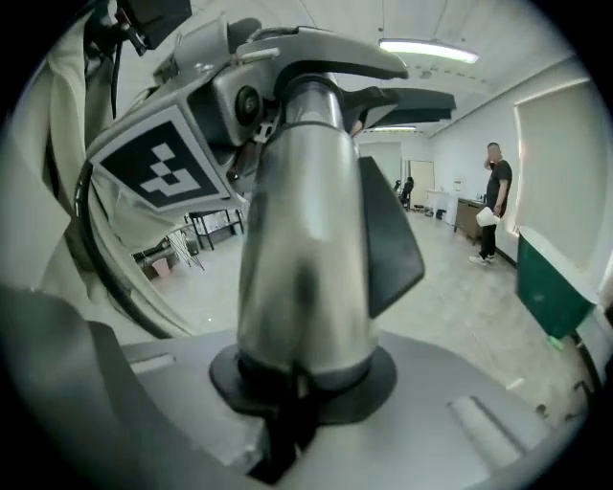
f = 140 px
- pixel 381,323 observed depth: 92 centimeters.
